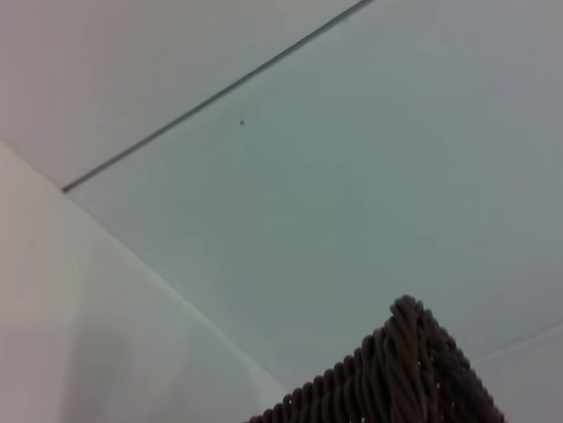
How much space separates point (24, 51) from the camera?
0.34 metres

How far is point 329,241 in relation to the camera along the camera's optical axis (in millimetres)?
468

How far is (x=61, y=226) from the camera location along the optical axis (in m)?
0.40

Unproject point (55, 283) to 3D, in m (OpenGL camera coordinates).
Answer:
(-0.136, -0.043, -0.363)

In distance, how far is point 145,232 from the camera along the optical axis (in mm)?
446

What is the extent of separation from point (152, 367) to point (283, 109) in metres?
0.20

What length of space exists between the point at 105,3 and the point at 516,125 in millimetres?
262

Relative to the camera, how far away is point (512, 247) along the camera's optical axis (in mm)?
490

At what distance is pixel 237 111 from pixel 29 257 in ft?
0.50

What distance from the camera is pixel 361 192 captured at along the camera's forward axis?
0.44 m

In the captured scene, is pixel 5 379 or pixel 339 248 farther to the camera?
pixel 339 248

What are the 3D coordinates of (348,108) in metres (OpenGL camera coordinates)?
(0.042, 0.065, -0.386)

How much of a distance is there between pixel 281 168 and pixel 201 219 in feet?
0.24

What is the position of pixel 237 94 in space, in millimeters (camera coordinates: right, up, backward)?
(-27, 72, -374)

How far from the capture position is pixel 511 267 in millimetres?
505

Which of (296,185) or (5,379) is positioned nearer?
(5,379)

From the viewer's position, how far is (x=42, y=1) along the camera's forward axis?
1.070ft

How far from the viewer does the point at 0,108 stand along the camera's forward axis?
1.204 feet

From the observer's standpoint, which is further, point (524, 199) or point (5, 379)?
point (524, 199)

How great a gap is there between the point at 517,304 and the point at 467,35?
0.28 meters

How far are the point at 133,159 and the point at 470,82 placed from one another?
21.8 centimetres
